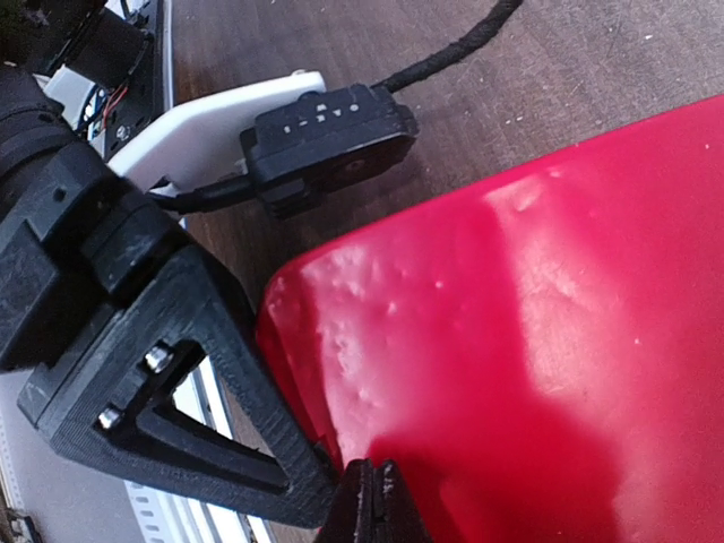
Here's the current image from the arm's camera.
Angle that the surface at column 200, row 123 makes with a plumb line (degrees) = 10
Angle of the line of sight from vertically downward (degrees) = 22
